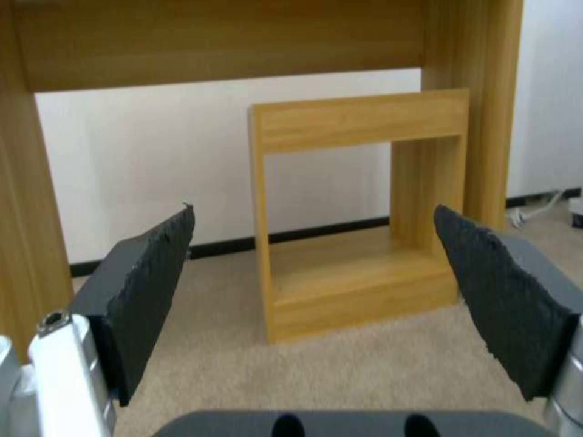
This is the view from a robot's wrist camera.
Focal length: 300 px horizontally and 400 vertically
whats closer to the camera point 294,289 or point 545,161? point 294,289
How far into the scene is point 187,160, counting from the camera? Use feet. 4 feet
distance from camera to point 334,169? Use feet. 4 feet
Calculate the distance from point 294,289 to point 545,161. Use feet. 5 feet
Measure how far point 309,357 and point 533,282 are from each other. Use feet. 2 feet
